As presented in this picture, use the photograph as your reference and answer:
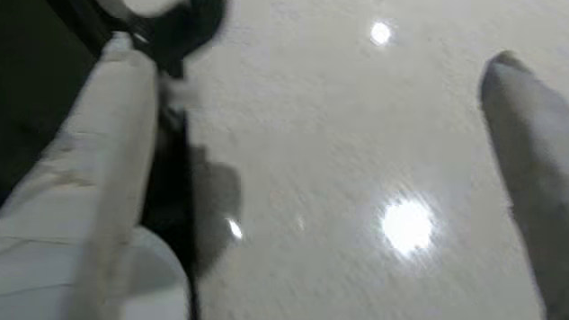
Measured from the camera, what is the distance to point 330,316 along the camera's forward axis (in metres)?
0.29

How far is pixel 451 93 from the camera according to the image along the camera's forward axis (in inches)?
12.98

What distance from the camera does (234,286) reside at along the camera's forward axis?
29.8 centimetres

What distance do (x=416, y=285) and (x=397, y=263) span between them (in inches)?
0.53

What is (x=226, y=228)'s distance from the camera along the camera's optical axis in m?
0.31

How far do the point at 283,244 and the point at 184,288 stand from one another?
5.7 centimetres

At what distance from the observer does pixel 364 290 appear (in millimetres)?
290

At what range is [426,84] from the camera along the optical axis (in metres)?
0.33

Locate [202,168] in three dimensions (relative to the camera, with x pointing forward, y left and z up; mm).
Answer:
(327, 46, -4)

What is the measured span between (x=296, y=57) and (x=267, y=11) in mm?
41

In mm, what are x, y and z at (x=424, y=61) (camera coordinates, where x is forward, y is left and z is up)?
(340, -83, 58)

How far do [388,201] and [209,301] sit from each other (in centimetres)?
10.5

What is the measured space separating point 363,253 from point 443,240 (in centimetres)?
4.1

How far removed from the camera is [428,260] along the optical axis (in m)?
0.29

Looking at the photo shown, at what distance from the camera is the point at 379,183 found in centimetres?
31.2

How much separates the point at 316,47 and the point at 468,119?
0.10 m

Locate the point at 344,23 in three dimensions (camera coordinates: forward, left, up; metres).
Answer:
(0.358, -0.037, 0.085)

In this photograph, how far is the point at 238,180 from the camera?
1.055ft
